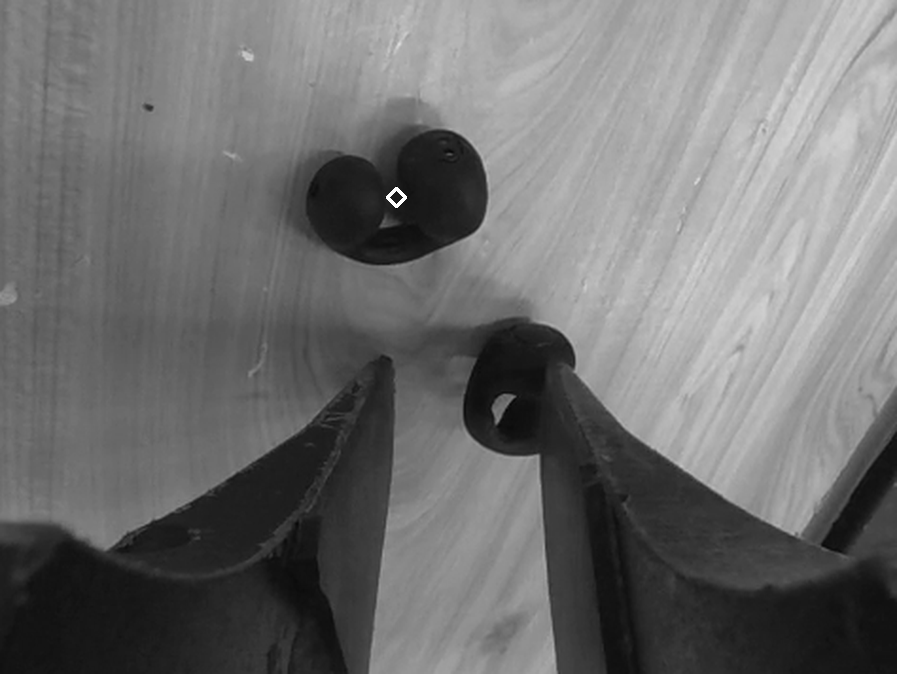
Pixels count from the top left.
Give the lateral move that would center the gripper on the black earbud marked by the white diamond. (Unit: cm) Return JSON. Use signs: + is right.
{"right_cm": -1.1}
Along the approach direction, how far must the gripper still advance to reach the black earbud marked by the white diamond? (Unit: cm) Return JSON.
{"value_cm": 1.3}
